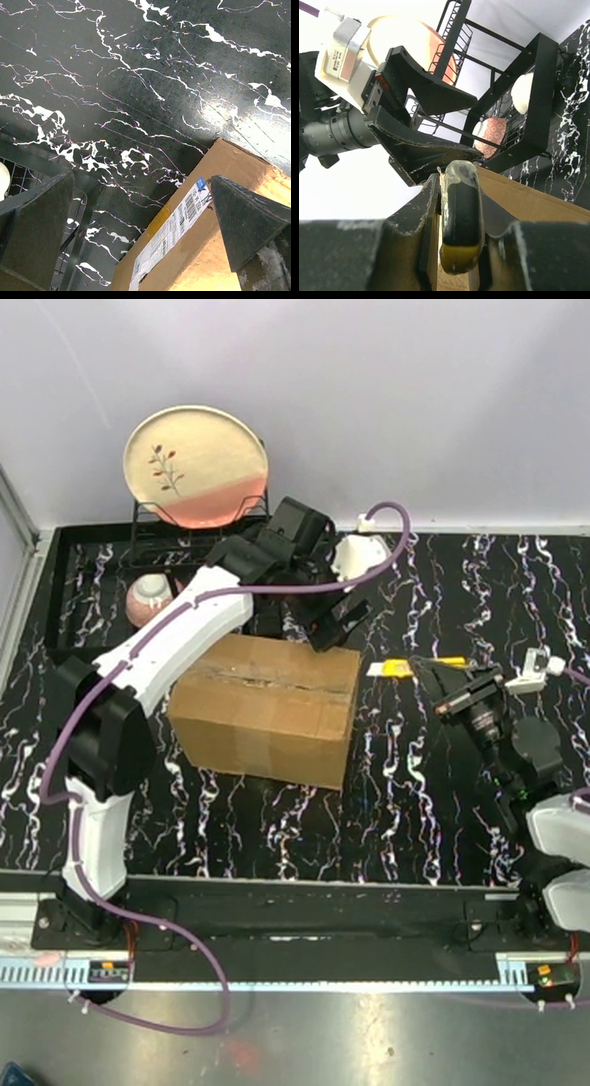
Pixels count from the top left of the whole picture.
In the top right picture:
How wide does the knife at (461, 213) measure? Answer: 1.3 cm
In the real world, how long is the knife at (461, 213)? Answer: 3.7 cm
distance from the rack at (532, 103) to the box at (535, 201)? Answer: 24.8 cm
Who's closer to the camera, the knife at (461, 213) or the rack at (532, 103)? Answer: the knife
